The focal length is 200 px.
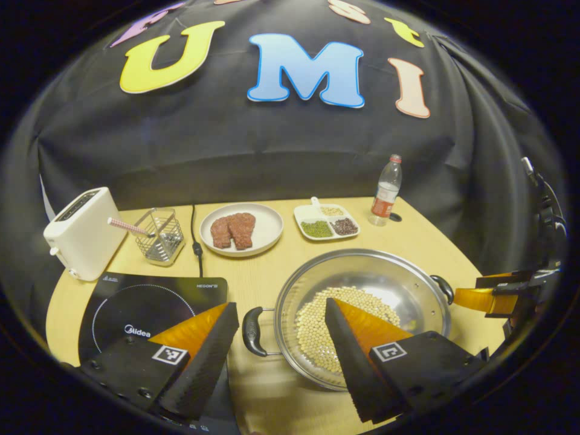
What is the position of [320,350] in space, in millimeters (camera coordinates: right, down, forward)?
(49, 218, 214)

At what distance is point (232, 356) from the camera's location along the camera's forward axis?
0.218 meters

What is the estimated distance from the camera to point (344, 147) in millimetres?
590

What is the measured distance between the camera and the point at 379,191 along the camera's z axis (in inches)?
20.23

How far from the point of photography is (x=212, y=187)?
590 millimetres

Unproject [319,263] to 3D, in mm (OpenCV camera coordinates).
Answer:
(51, 87, 313)

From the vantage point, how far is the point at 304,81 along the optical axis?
0.434 meters

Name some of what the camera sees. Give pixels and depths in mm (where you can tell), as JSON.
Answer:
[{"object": "tabletop", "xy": [264, 284], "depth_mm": 363}, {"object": "white toaster", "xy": [81, 240]}, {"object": "steel pot", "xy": [389, 284], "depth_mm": 313}, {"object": "black induction cooktop", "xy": [148, 304], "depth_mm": 227}, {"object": "wire basket", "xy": [159, 235]}]

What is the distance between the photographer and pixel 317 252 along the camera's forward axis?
17.71 inches

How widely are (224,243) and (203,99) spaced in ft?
1.520

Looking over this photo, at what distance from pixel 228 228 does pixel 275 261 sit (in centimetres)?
17.1

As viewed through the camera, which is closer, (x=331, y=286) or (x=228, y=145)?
(x=331, y=286)

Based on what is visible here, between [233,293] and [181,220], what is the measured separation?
1.132ft

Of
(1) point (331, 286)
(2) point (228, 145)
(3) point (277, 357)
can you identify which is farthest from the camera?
(2) point (228, 145)

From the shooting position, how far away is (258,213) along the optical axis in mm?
568

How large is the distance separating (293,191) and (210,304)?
1.620 feet

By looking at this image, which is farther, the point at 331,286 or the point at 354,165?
the point at 354,165

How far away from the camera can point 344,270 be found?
1.107 ft
